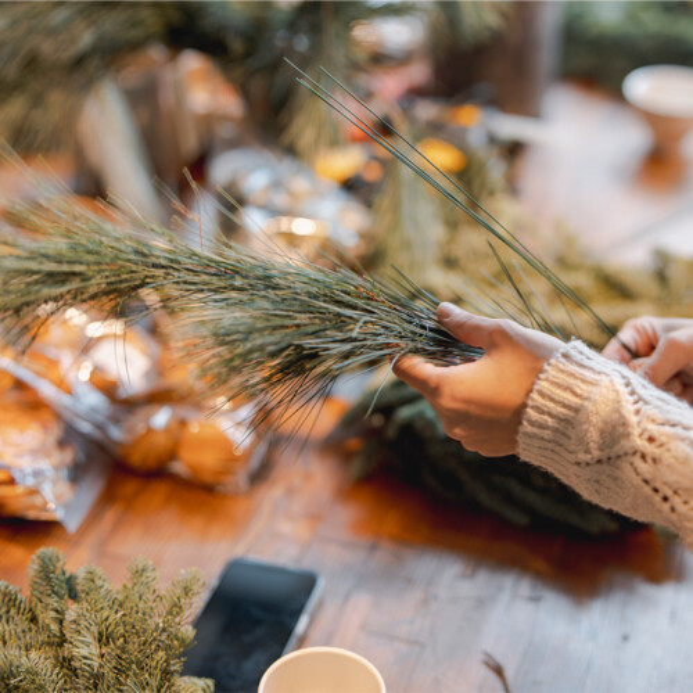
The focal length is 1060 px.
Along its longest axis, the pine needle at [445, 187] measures 280 millimetres.
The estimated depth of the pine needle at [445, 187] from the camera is 645 millimetres.
